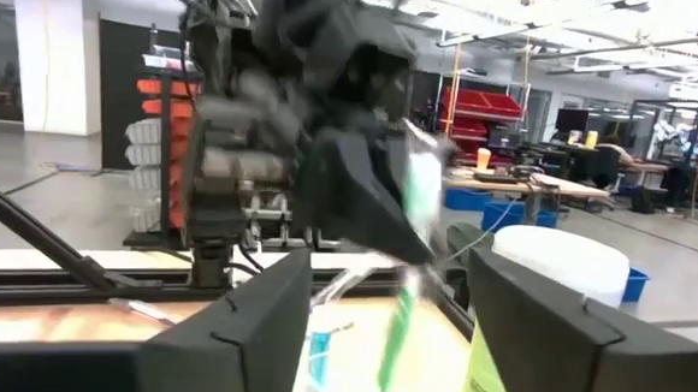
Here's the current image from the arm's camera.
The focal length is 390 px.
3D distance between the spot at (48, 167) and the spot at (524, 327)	17.0 feet.
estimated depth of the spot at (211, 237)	1.8 feet.
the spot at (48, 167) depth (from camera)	13.5 feet.
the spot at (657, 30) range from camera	16.1 feet.
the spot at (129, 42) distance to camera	12.9 feet.
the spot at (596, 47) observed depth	17.0 feet.
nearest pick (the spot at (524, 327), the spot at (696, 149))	The spot at (524, 327).
